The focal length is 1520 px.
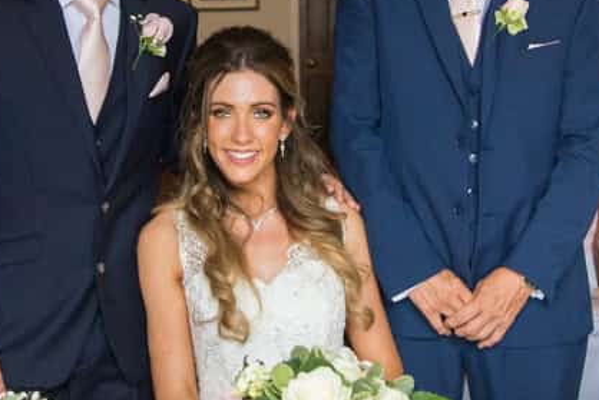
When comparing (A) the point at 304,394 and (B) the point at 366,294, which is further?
(B) the point at 366,294

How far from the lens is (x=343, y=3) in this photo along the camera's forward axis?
3377 millimetres

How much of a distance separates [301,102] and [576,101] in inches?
23.2

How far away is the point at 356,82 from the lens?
3273 millimetres

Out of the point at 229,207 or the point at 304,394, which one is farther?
the point at 229,207

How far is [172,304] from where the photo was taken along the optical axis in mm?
3031

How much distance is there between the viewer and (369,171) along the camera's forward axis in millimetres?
3218

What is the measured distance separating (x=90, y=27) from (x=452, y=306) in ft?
3.08

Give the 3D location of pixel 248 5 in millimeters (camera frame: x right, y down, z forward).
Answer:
(-476, -1823, 14125)

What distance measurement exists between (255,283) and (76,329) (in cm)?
39

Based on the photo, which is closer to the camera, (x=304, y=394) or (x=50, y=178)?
(x=304, y=394)

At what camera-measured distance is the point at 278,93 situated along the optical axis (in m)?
3.12

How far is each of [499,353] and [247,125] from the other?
28.3 inches

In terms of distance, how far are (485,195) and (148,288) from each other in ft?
2.44

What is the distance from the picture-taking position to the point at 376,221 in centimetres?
320

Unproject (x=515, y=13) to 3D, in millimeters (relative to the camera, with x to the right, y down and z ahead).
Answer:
(454, -393, 3197)

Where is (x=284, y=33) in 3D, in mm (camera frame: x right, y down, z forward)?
(-142, -1569, 14268)

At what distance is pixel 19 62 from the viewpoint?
2.95 m

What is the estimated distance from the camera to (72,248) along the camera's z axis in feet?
9.80

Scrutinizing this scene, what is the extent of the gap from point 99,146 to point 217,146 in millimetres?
249

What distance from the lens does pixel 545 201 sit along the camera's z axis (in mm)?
3163
